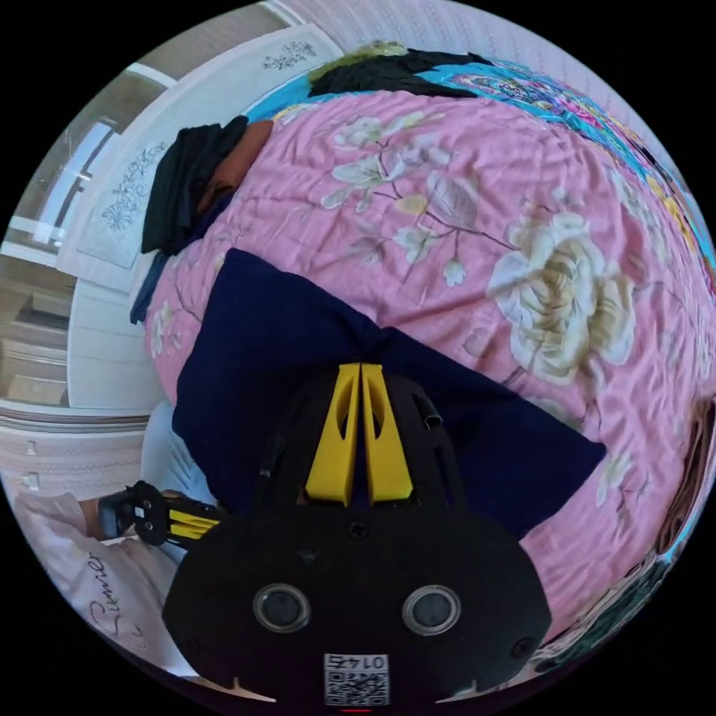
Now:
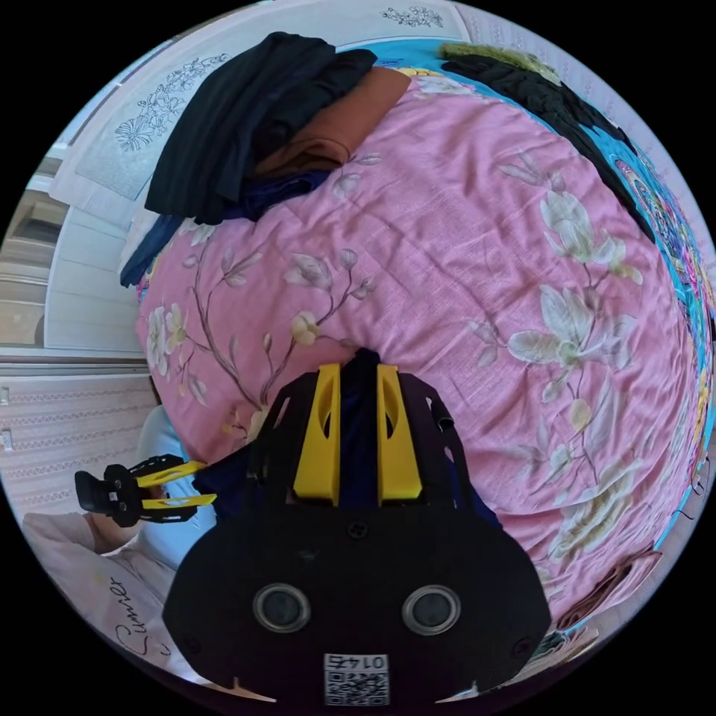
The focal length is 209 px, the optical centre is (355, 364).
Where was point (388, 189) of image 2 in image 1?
[255, 185]
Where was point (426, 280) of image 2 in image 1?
[269, 208]
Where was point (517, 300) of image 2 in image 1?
[317, 183]
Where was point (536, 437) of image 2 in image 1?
[358, 229]
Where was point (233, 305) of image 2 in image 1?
[193, 277]
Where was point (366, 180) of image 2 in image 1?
[246, 187]
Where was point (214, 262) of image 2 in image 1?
[184, 266]
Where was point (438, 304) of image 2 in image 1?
[275, 212]
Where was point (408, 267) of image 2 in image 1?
[262, 208]
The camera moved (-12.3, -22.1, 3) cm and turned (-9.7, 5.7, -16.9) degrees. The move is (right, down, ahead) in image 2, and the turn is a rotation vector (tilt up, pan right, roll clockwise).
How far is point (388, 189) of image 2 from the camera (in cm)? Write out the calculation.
In image 1: (255, 185)
Lens distortion: too large to triangulate
Depth by eye ≈ 15.5 cm
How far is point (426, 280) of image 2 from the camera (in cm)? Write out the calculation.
In image 1: (269, 208)
Lens distortion: too large to triangulate
Depth by eye ≈ 15.1 cm
